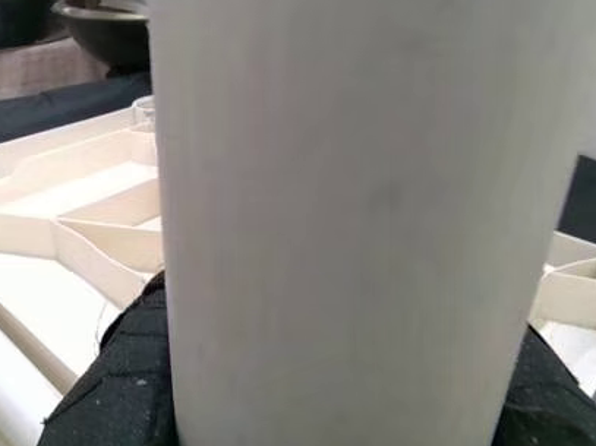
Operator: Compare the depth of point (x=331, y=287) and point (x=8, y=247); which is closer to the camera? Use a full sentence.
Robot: Weighing point (x=331, y=287) against point (x=8, y=247) for camera distance, the nearer is point (x=331, y=287).
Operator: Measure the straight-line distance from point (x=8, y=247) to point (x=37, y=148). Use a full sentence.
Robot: The real-world distance between point (x=8, y=247) and point (x=37, y=148) is approximately 136 mm.
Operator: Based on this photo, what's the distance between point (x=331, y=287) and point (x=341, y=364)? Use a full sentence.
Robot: Taking depth into account, point (x=331, y=287) and point (x=341, y=364) are 7 mm apart.
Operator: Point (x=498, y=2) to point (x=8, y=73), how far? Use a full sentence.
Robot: Point (x=498, y=2) and point (x=8, y=73) are 1056 mm apart.
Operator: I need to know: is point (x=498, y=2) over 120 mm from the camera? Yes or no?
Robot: no
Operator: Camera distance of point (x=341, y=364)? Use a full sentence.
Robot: In camera coordinates, point (x=341, y=364) has a depth of 53 mm.
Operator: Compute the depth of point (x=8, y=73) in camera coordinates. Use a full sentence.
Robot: The distance between the lens and point (x=8, y=73) is 947 mm.
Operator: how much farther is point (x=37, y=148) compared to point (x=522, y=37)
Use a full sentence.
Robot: In this image, point (x=37, y=148) is behind point (x=522, y=37) by roughly 424 mm.
